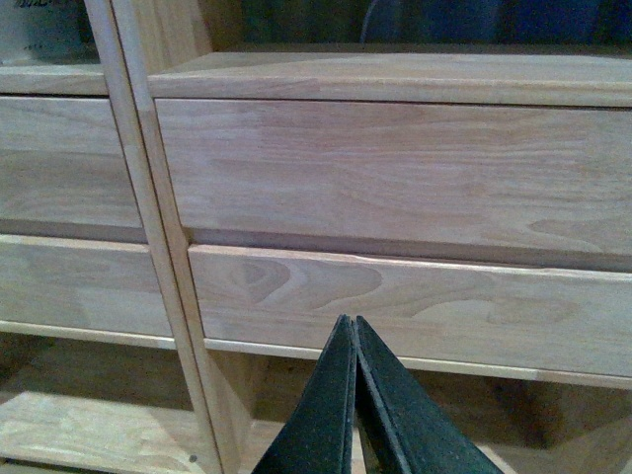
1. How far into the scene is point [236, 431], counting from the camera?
It's 65.0 cm away.
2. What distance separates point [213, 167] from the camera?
Depth: 36.4 cm.
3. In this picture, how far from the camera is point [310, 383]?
The camera is 7.4 cm from point [310, 383].
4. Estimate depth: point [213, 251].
Close to 42.0 cm.
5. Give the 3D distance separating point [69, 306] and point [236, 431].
Around 33.4 cm.
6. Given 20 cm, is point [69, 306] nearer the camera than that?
no
